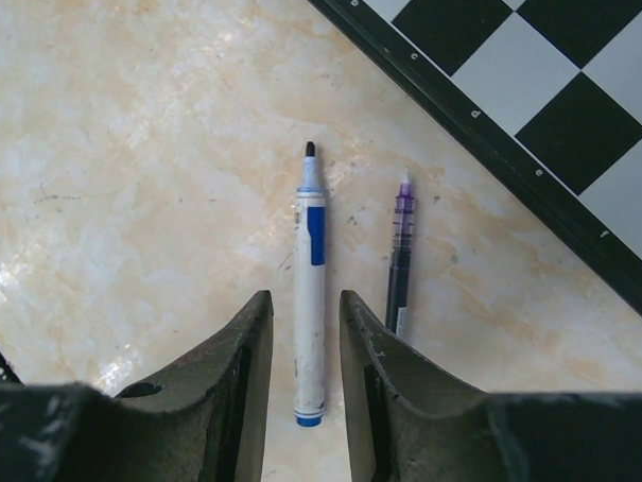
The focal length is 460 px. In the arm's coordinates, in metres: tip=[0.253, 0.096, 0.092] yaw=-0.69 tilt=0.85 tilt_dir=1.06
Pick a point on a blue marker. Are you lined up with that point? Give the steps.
Blue marker: pixel (311, 289)
Going straight down, the gripper lands at: (342, 273)
Error right in the picture ≈ -0.013 m
Error up in the picture ≈ -0.007 m
Picture right, in the arm's axes = (cos(yaw), sin(yaw)) = (cos(-0.69), sin(-0.69)) = (0.771, -0.637)
Picture up, in the arm's axes = (-sin(yaw), cos(yaw)) = (0.637, 0.771)
Move = error right × picture right + error up × picture up = -0.013 × (0.771, -0.637) + (-0.007) × (0.637, 0.771) = (-0.014, 0.003) m
Goal = tip + move = (0.253, 0.096) + (-0.014, 0.003) = (0.239, 0.099) m
Distance to move = √((-0.014)² + 0.003²) = 0.014 m
Lined up (within 0.02 m)? 0.014 < 0.02, so yes
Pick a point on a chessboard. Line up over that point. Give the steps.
Chessboard: pixel (611, 120)
Going straight down, the gripper lands at: (342, 273)
Error right in the picture ≈ 0.111 m
Error up in the picture ≈ 0.065 m
Picture right, in the arm's axes = (cos(yaw), sin(yaw)) = (cos(-0.69), sin(-0.69)) = (0.771, -0.637)
Picture up, in the arm's axes = (-sin(yaw), cos(yaw)) = (0.637, 0.771)
Move = error right × picture right + error up × picture up = 0.111 × (0.771, -0.637) + 0.065 × (0.637, 0.771) = (0.127, -0.021) m
Goal = tip + move = (0.253, 0.096) + (0.127, -0.021) = (0.380, 0.075) m
Distance to move = √(0.127² + (-0.021)²) = 0.129 m
Lined up already (within 0.02 m)? 0.129 ≥ 0.02, so no
